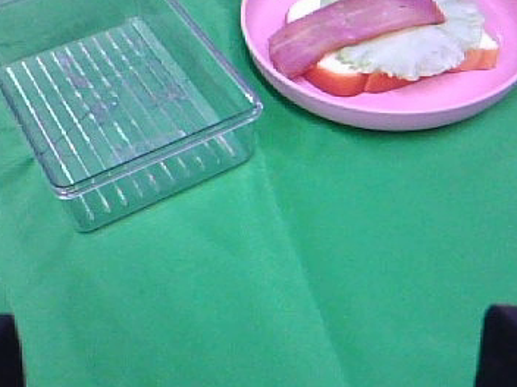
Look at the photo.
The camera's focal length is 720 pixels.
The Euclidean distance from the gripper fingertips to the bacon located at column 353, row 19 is 41.8 cm.
